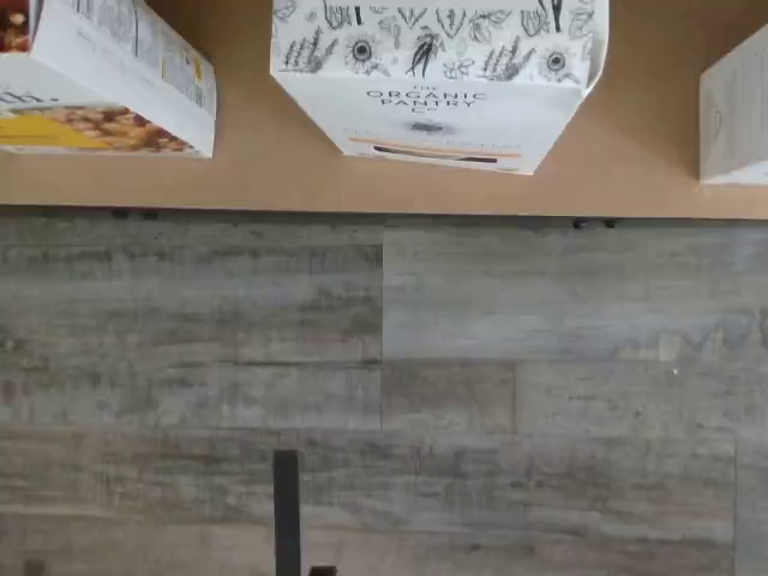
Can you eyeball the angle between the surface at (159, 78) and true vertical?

0 degrees

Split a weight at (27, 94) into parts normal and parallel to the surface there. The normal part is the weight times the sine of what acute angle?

3 degrees

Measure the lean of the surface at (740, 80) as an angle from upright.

1 degree

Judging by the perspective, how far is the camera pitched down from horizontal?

84 degrees

